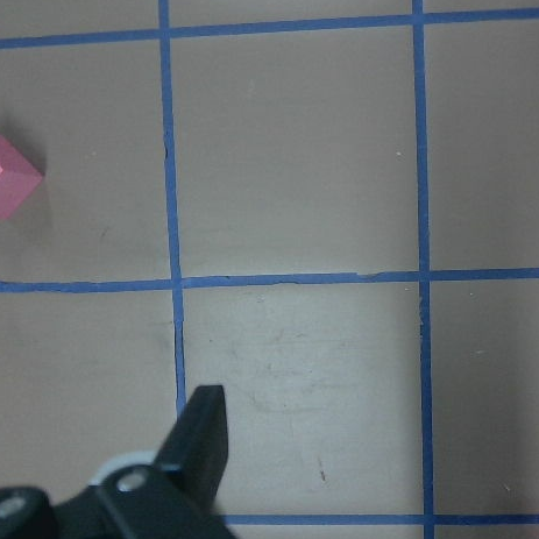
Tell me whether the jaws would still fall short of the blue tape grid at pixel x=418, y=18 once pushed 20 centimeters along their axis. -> Yes
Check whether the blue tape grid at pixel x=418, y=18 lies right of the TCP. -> Yes
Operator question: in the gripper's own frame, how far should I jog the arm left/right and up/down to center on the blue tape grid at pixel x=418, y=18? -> 4.3 centimeters right / 18.9 centimeters up
